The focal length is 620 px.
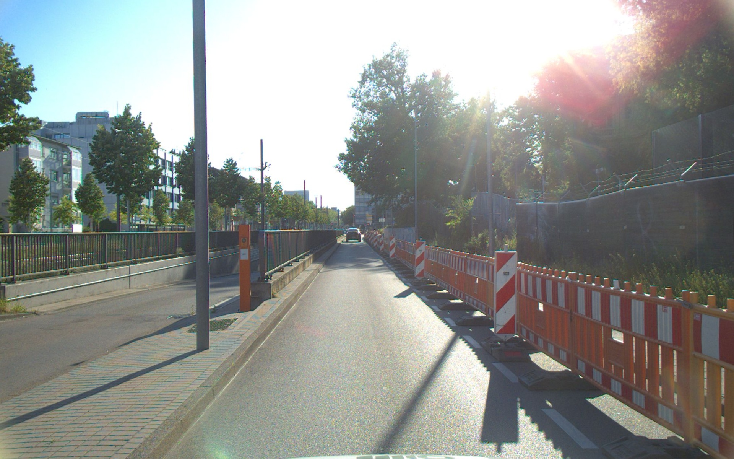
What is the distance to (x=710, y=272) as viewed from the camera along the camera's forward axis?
31.7 ft

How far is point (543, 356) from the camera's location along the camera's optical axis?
25.4 feet

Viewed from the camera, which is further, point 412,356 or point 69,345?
point 69,345

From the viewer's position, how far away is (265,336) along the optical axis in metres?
8.65

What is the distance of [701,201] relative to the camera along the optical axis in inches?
459

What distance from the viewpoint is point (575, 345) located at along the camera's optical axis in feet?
21.3

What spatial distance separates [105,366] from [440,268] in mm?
11444

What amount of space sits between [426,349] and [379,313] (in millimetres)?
3689

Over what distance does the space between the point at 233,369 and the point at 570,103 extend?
49.8 m

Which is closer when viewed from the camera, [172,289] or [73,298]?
[73,298]

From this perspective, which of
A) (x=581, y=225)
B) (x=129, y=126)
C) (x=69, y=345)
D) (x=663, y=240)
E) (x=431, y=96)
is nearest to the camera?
(x=69, y=345)

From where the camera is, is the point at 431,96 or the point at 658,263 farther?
the point at 431,96

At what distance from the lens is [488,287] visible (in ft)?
35.7

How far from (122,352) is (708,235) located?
33.2ft

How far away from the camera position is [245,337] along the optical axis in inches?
319

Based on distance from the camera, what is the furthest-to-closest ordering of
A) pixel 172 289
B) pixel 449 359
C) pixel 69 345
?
1. pixel 172 289
2. pixel 69 345
3. pixel 449 359

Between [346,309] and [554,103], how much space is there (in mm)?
43345

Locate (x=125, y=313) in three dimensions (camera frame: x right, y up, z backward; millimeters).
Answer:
(-5041, -1707, -12604)

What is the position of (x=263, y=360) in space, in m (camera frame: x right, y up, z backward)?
(-1.29, -1.51, -7.29)

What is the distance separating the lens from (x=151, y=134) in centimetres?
2413

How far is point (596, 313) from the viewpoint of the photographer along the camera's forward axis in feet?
19.2

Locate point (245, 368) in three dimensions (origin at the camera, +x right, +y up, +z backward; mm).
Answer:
(-1426, -1517, -6888)

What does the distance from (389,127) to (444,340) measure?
6205 cm
